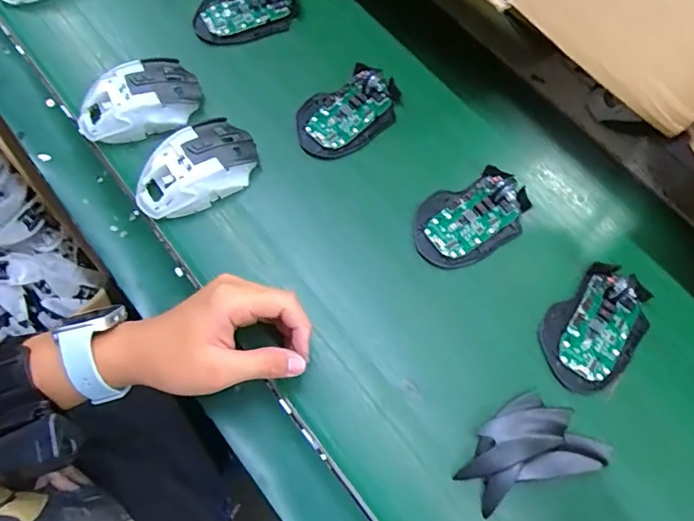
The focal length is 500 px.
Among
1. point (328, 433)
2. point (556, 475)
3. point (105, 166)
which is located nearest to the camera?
point (556, 475)

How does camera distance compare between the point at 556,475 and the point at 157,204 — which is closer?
the point at 556,475

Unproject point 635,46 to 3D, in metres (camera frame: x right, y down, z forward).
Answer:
(0.249, -0.185, 0.431)

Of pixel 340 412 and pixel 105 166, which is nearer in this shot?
pixel 340 412

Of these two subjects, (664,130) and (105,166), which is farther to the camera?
(105,166)

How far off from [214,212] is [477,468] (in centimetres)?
30.6

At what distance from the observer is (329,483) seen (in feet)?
1.254

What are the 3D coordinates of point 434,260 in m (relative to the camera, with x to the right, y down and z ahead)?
(0.078, 0.000, 0.445)

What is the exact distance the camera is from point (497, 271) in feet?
1.458

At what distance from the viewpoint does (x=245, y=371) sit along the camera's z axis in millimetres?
341

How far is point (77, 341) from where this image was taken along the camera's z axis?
13.64 inches

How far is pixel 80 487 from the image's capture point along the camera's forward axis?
1.306 feet

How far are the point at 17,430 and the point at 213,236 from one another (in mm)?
204

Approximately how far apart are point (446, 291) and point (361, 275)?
0.075 meters

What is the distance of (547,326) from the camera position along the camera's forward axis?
0.425 meters

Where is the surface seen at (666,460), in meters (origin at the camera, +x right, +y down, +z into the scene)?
(0.266, 0.166, 0.416)

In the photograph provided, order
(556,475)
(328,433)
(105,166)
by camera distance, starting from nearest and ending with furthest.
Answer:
1. (556,475)
2. (328,433)
3. (105,166)

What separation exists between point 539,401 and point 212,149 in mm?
342

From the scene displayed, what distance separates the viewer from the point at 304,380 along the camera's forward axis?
1.371ft

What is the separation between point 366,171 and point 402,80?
0.384ft

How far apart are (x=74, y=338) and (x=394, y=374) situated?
0.244 metres

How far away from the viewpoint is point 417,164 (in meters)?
0.481

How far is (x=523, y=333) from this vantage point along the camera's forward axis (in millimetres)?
422
